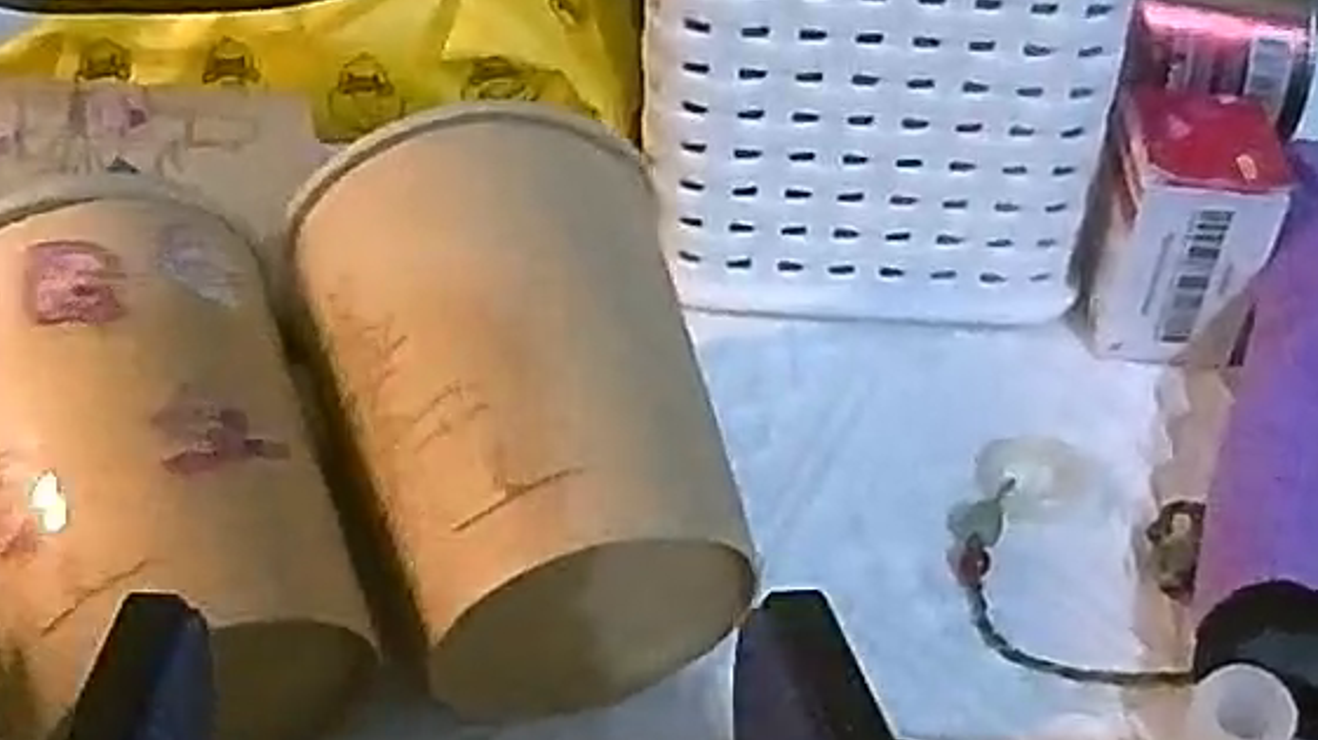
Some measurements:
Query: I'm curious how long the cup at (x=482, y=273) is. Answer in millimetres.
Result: around 102 millimetres
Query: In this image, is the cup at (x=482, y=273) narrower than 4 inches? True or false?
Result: true
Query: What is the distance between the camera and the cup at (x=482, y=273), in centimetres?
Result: Looks like 22.7 centimetres.
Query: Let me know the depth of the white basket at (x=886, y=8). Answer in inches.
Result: Estimated at 10.2 inches.
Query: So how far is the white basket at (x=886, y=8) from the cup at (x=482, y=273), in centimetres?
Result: Approximately 9.5 centimetres.
